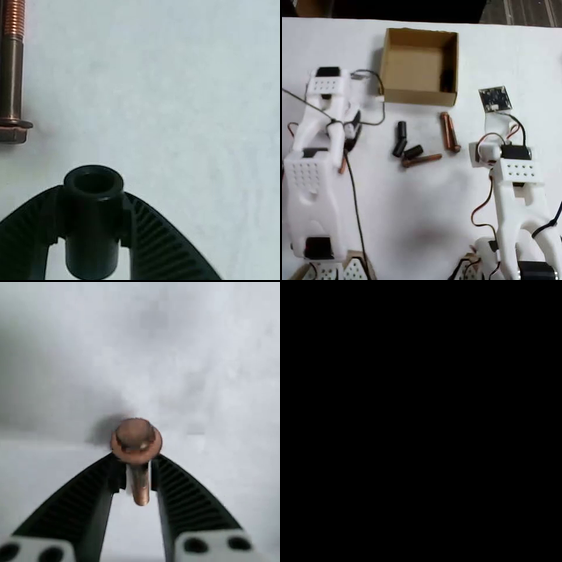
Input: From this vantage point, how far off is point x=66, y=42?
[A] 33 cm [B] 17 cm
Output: B
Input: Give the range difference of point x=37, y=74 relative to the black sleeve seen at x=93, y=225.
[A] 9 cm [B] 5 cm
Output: B
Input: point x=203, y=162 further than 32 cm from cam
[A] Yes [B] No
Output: B
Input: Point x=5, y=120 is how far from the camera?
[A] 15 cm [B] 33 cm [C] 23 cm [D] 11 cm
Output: A
